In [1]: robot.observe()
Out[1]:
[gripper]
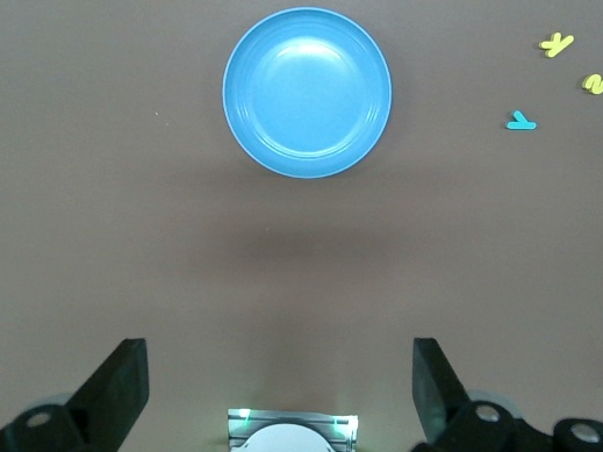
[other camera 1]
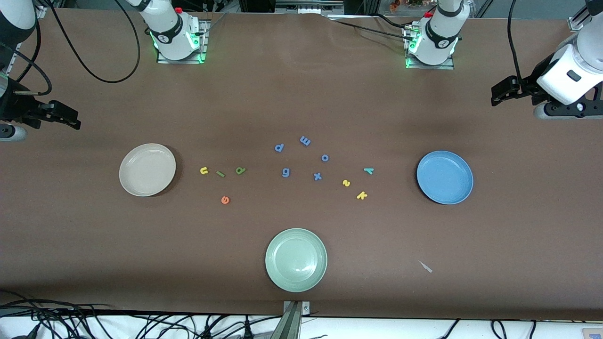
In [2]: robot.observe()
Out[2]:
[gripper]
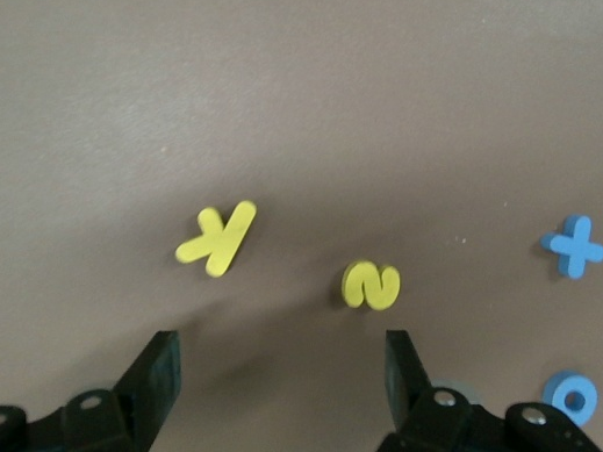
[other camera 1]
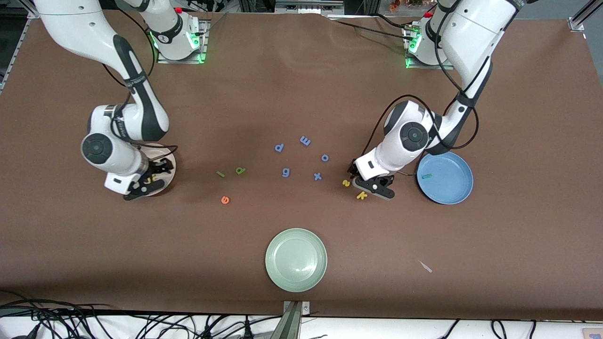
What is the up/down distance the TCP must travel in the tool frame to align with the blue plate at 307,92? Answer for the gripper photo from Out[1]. 13.2 cm up
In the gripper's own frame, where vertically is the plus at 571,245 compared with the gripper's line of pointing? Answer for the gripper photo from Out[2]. 2.5 cm up
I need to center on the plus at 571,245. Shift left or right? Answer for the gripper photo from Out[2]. right
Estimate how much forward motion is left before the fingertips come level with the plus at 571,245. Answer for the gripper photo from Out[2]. about 5.2 cm
